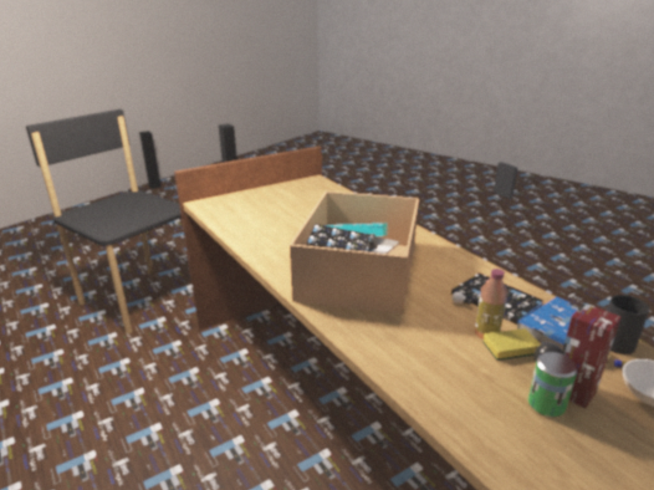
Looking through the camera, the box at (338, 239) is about 4.4 feet away.
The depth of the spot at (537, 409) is 3.2 feet.
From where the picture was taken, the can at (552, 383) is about 3.1 feet away.
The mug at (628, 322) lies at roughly 3.7 feet from the camera.
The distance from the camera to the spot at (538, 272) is 8.9 feet.
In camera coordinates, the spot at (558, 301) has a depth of 4.3 feet.
